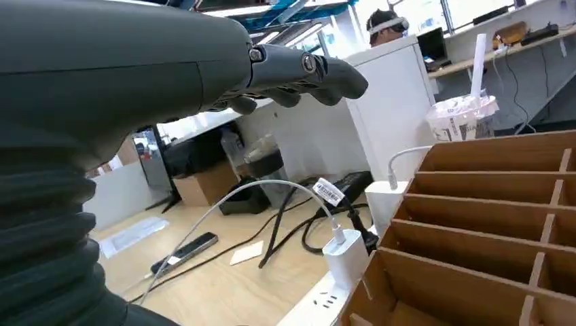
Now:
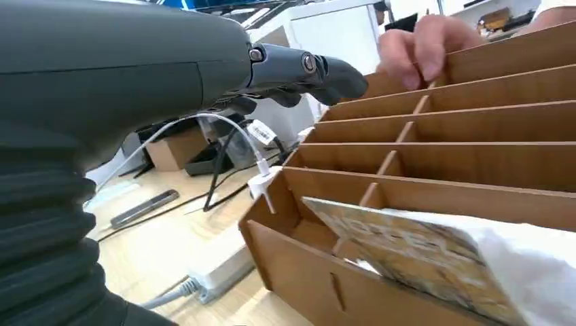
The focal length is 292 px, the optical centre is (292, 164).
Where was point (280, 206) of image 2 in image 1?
[375, 289]
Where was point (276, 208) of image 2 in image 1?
[372, 293]
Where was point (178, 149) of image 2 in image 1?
[209, 186]
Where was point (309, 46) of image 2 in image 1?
hidden
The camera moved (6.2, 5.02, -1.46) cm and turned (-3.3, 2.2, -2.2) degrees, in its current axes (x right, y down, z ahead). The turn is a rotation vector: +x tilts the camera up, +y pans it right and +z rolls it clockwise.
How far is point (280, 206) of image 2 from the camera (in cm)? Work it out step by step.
In image 1: (375, 289)
Lens distortion: small
Without the rotation = (375, 289) rotated by (3.3, -2.2, 2.2) degrees = (357, 271)
Disparity in x = 357 − 280 = 77 px
Pixels from centre = 357 − 292 = 65 px
Depth = (focal length × move right − pixels from centre × move ahead) / disparity = (292 × 6.2 − 65 × (-1.46)) / 77 = (1810.4 − (-94.9)) / 77 = 1905.3 / 77 = 24.7 cm
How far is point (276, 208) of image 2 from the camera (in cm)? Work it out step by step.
In image 1: (372, 293)
Lens distortion: small
Without the rotation = (372, 293) rotated by (3.3, -2.2, 2.2) degrees = (354, 275)
Disparity in x = 354 − 276 = 78 px
Pixels from centre = 354 − 292 = 62 px
Depth = (focal length × move right − pixels from centre × move ahead) / disparity = (292 × 6.2 − 62 × (-1.46)) / 78 = (1810.4 − (-90.52)) / 78 = 1900.92 / 78 = 24.4 cm
